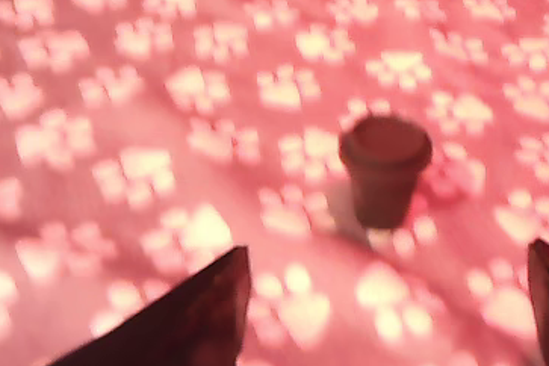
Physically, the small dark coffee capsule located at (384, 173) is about 5 cm in length.
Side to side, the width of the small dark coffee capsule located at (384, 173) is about 3 cm.
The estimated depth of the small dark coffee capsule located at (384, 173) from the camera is 25 cm.
